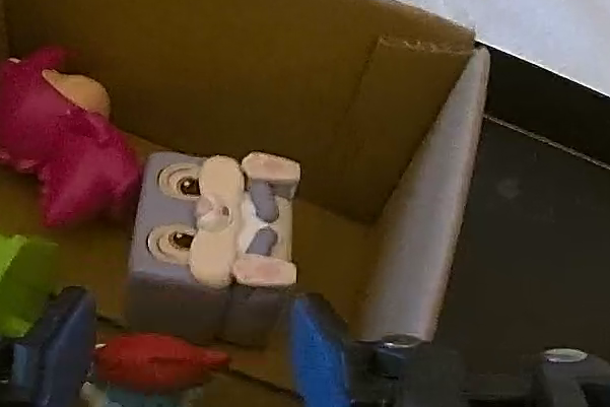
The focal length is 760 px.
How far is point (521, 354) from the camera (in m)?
0.24
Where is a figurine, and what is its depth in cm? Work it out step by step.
Pixel: (49, 126)
Opposite edges: (2, 63), (123, 219)
Size in pixels = sqrt((123 - 2)^2 + (219 - 63)^2) = 197 px
Physical size: about 6.5 cm
Depth = focal length * physical size / size in pixels = 760 * 6.5 / 197 = 25.1 cm
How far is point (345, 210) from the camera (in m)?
0.26
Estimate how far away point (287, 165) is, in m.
0.22
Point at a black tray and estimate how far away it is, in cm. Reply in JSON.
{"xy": [607, 222], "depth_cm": 27.8}
